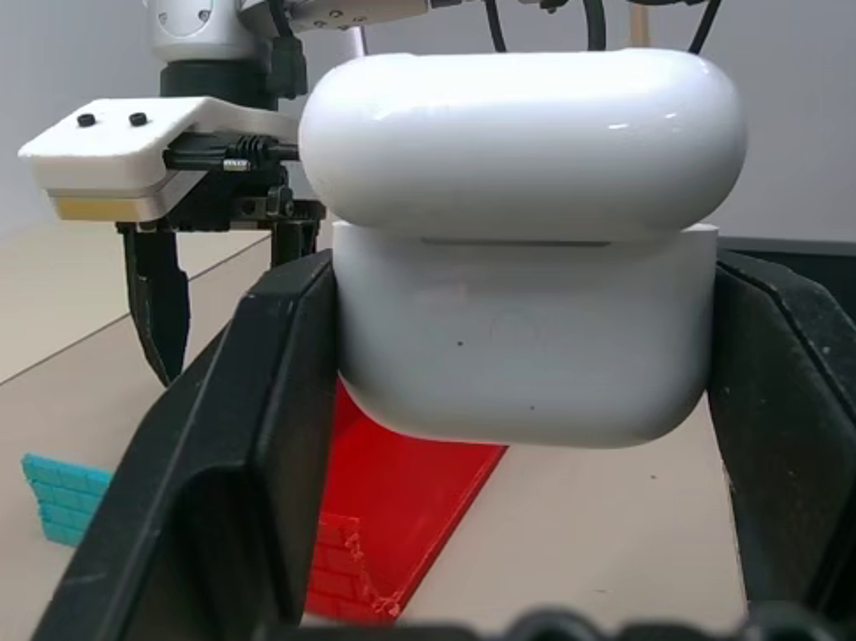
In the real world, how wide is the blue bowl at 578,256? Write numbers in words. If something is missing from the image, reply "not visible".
not visible
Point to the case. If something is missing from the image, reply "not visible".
527,270
